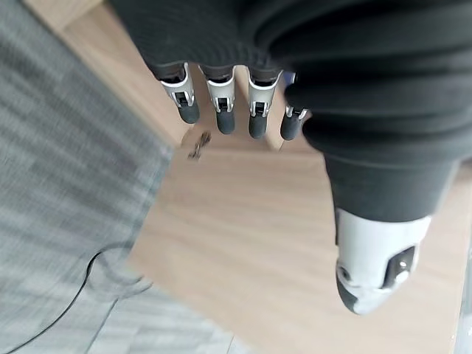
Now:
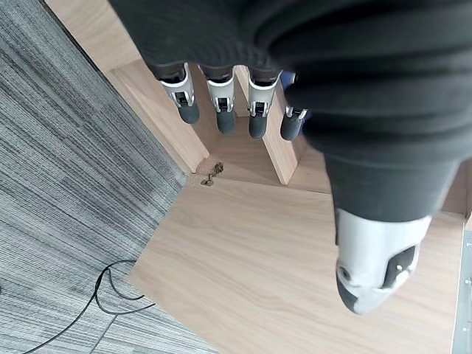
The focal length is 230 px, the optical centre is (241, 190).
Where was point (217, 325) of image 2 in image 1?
[218, 304]
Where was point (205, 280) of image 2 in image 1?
[202, 259]
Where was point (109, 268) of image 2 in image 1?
[101, 254]
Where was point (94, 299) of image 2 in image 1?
[88, 286]
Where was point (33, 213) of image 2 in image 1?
[7, 204]
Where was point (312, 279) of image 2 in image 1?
[315, 252]
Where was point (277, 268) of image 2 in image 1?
[277, 242]
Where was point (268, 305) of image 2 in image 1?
[269, 281]
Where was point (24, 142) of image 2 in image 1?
out of view
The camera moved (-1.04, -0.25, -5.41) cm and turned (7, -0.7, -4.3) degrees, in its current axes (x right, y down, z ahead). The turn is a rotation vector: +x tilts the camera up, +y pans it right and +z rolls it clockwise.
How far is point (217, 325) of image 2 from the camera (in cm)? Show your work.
Same point in image 1: (218, 304)
Lens distortion: small
Without the rotation = (218, 304) rotated by (-7, 0.7, 4.3) degrees = (209, 339)
Disparity in y = 339 − 325 = 14 px
Pixels from centre = 339 − 190 = 149 px
Depth = (focal length × move down − pixels from centre × move ahead) ÷ disparity = (230 × (-0.25) − 149 × (-5.41)) ÷ 14 = (-57.5 − (-806.09)) ÷ 14 = 748.59 ÷ 14 = 53.5 cm
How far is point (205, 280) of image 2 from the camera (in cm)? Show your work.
Same point in image 1: (202, 259)
Lens distortion: small
Without the rotation = (202, 259) rotated by (-7, 0.7, 4.3) degrees = (197, 288)
Disparity in x = 197 − 205 = -8 px, too small to triangulate
Depth by eye ≈ 59.6 cm
